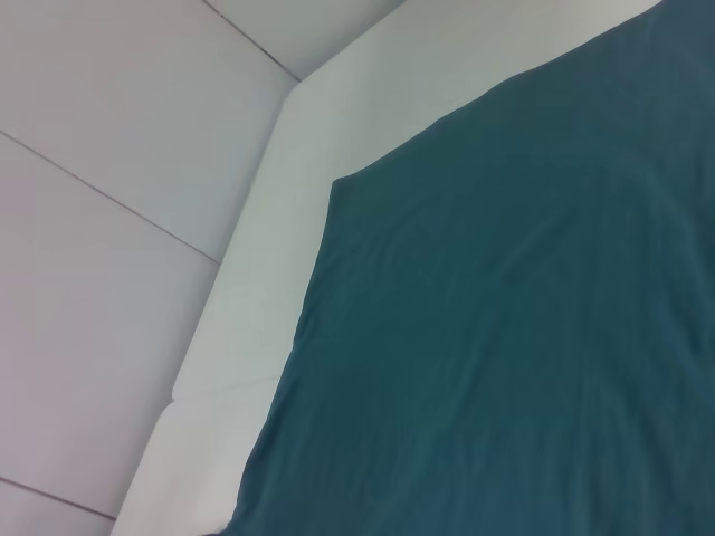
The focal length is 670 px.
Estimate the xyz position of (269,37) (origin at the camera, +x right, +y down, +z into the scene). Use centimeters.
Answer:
(-15.9, -39.4, 114.7)

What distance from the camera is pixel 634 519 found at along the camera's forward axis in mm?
351

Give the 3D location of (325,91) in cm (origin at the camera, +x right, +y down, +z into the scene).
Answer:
(-6.1, -28.3, 106.4)

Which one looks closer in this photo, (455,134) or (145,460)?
(455,134)

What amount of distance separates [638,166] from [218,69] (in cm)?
81.4

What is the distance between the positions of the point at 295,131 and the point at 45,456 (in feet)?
1.906

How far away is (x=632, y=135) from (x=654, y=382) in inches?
8.01

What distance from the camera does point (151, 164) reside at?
3.314 ft

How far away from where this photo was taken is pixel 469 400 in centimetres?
48.3

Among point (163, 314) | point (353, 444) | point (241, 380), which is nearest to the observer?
point (353, 444)

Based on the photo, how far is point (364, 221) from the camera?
742 mm

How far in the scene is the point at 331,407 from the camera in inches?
23.85

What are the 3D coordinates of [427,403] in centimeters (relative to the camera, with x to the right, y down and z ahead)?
(4.8, 10.0, 51.4)

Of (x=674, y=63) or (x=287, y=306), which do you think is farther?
(x=287, y=306)

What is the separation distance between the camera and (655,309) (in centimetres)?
40.9

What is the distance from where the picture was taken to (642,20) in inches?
22.26

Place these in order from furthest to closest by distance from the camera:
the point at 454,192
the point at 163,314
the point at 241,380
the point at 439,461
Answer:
1. the point at 163,314
2. the point at 241,380
3. the point at 454,192
4. the point at 439,461

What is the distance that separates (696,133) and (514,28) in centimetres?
31.6

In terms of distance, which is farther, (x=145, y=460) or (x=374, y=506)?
(x=145, y=460)

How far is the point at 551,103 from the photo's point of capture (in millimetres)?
598

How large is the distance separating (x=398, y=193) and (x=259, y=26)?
1.846 ft

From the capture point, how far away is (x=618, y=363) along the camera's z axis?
0.408 meters

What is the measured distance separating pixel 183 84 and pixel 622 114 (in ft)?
2.471
